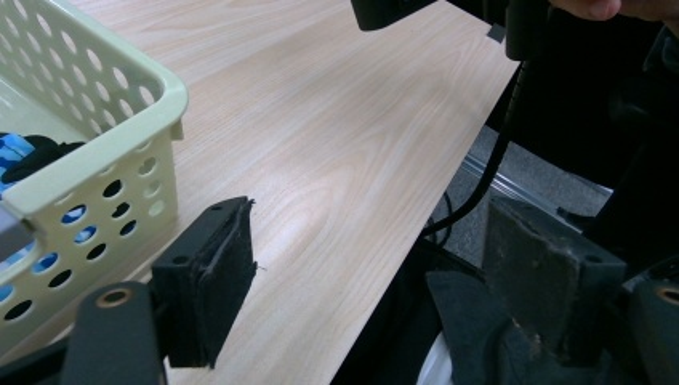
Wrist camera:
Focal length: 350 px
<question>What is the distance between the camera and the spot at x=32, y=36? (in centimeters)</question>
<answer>Approximately 15.8 centimeters.</answer>
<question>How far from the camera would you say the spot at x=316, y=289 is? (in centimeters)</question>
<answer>Approximately 18.2 centimeters.</answer>
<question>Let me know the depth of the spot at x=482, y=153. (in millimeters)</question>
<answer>Approximately 1344 millimeters.</answer>
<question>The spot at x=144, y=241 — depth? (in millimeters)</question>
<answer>Approximately 173 millimeters.</answer>
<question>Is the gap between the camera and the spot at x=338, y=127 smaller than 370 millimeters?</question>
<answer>Yes.</answer>
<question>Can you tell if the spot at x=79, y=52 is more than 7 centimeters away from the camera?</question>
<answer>Yes.</answer>
